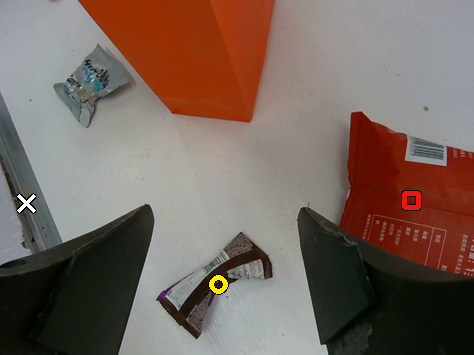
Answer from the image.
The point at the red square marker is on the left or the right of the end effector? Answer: Right
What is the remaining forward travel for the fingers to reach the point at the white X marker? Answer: 15.0 cm
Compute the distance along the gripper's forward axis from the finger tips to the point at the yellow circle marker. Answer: 3.3 cm
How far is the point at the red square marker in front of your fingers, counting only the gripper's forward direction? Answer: 6.4 cm
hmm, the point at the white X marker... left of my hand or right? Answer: Left
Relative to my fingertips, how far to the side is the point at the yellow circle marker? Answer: Left: 1.4 cm
